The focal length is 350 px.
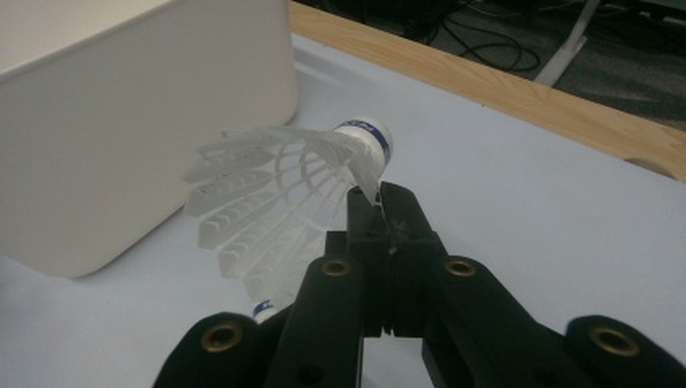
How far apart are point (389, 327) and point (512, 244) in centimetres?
20.5

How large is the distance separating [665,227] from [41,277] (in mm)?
456

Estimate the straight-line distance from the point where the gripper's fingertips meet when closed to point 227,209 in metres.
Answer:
0.06

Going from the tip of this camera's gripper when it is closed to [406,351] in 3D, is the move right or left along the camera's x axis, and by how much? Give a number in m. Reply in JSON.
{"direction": "right", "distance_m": 0.030}

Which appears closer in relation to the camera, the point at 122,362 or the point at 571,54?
the point at 122,362

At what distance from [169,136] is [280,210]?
0.434ft

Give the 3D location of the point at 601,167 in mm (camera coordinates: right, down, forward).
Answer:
(216, -22, 292)

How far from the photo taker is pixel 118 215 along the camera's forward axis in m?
0.23

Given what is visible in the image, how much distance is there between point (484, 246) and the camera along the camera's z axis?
0.25 metres

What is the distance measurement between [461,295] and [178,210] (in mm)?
267

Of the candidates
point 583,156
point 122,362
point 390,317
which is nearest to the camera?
point 390,317

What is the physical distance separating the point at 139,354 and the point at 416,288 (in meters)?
0.21

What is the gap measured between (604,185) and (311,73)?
11.65 inches

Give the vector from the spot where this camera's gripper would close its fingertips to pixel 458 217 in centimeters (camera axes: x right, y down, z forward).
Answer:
(8.0, 1.2, 15.6)

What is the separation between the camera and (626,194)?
274mm

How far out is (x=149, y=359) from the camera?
21.5cm

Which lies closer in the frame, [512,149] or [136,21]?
[136,21]

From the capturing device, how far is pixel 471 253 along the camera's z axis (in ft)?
0.82

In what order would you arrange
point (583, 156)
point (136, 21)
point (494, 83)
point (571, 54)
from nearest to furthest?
point (136, 21), point (583, 156), point (494, 83), point (571, 54)

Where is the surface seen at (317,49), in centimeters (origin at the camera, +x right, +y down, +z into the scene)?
(-2.9, -17.2, 41.9)

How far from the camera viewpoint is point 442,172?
0.972ft

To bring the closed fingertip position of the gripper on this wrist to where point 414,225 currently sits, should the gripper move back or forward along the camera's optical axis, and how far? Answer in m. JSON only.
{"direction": "back", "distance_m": 0.029}

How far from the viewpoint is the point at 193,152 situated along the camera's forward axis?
25.0cm

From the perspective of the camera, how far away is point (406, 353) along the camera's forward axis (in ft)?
0.69

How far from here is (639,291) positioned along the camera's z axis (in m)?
0.23

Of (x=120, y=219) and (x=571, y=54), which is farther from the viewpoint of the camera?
(x=571, y=54)

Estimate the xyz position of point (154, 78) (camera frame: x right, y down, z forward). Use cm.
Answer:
(-10.6, -6.5, 19.7)
